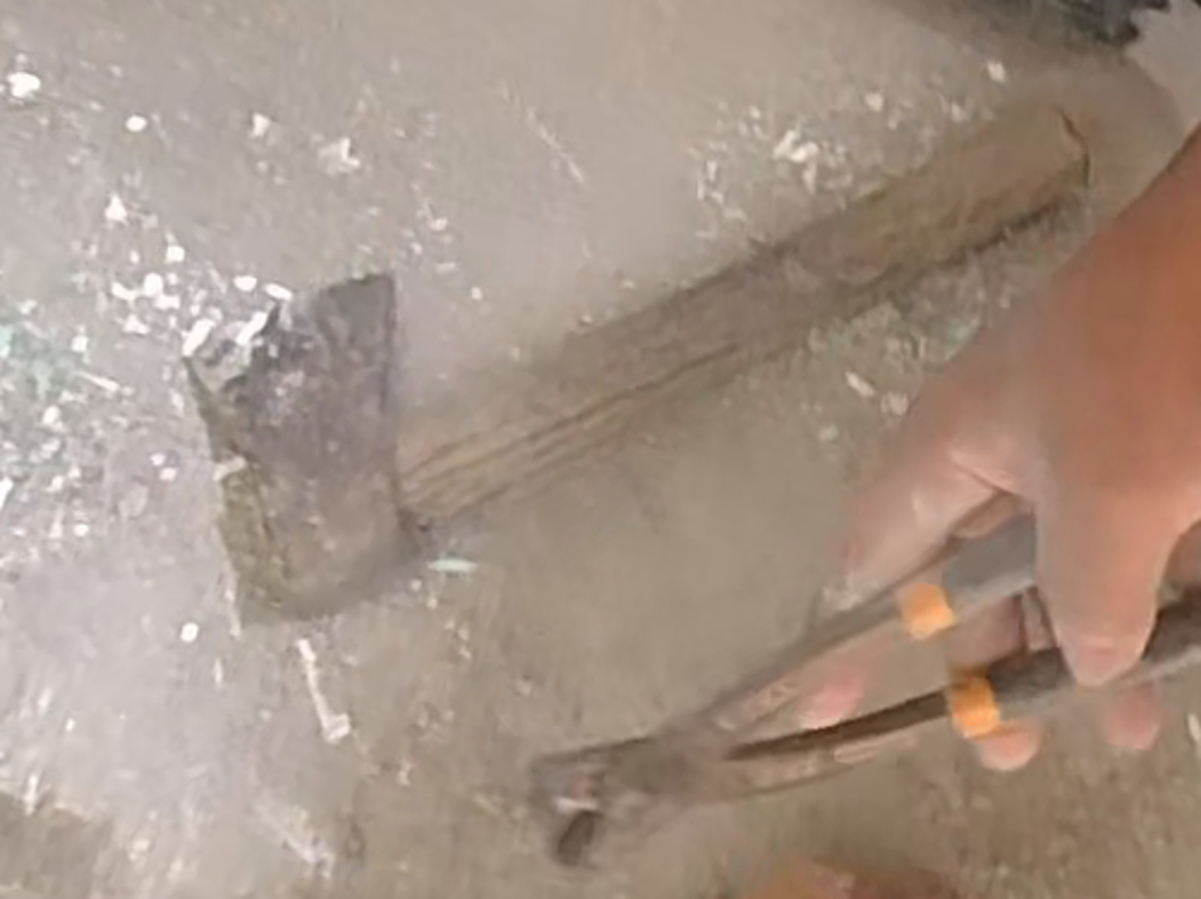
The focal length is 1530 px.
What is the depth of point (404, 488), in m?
0.518
